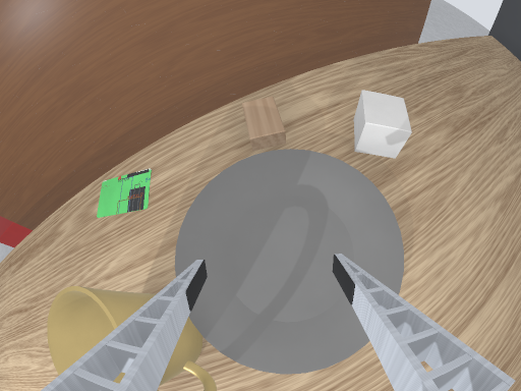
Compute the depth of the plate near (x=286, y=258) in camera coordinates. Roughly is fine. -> 20 cm
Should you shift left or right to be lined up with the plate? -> right
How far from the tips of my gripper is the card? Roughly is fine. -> 22 cm
